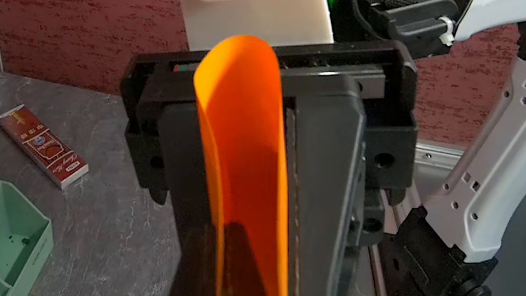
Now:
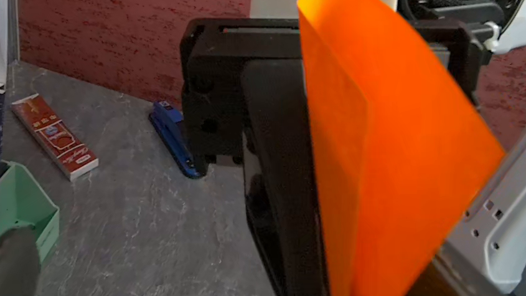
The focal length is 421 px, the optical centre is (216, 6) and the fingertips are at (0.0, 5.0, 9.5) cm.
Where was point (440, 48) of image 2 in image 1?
[375, 71]
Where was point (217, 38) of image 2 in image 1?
[166, 79]
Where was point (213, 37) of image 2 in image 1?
[163, 77]
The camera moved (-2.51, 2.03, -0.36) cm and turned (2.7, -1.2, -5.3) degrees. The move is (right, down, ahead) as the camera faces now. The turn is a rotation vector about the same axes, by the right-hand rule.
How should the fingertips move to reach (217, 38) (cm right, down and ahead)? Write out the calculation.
In image 1: (166, 79)
Lens distortion: small
Without the rotation = (166, 79) rotated by (-2.7, 1.2, 5.3) degrees = (167, 95)
Shift in y = 95 - 38 = 57 px
Pixels from centre = 95 - 6 = 89 px
Depth = (focal length * move down - pixels from centre * move ahead) / shift = (421 * 2.03 - 89 * (-0.36)) / 57 = (854.63 - (-32.04)) / 57 = 886.67 / 57 = 15.6 cm
Right of the camera = (x - centre x) * depth / focal length = (217 - 216) * 15.6 / 421 = 0.0 cm
Down from the camera = (y - centre y) * depth / focal length = (38 - 6) * 15.6 / 421 = 1.2 cm
From the fingertips = (right, down, depth) - fingertips = (0.0, 1.2, 15.6) - (0.0, 5.0, 9.5) = (0.0, -3.8, 6.1) cm
Between the fingers? no
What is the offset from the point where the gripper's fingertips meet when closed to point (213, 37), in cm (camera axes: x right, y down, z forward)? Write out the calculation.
In image 1: (163, 77)
Lens distortion: small
Without the rotation = (163, 77) rotated by (-2.7, 1.2, 5.3) degrees = (164, 92)
Shift in y = 92 - 37 = 55 px
Pixels from centre = 92 - 6 = 86 px
Depth = (focal length * move down - pixels from centre * move ahead) / shift = (421 * 2.03 - 86 * (-0.36)) / 55 = (854.63 - (-30.96)) / 55 = 885.59 / 55 = 16.1 cm
Right of the camera = (x - centre x) * depth / focal length = (213 - 216) * 16.1 / 421 = -0.1 cm
Down from the camera = (y - centre y) * depth / focal length = (37 - 6) * 16.1 / 421 = 1.2 cm
From the fingertips = (right, down, depth) - fingertips = (-0.1, 1.2, 16.1) - (0.0, 5.0, 9.5) = (-0.1, -3.8, 6.6) cm
Between the fingers? no
